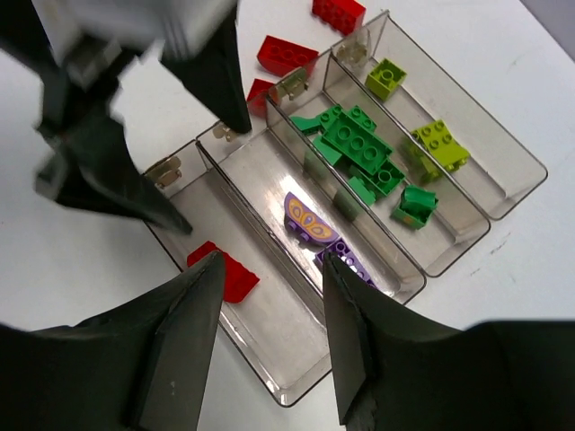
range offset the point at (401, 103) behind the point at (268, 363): 7.6 cm
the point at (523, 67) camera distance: 42.0 cm
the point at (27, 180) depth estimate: 36.6 cm
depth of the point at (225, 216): 36.2 cm
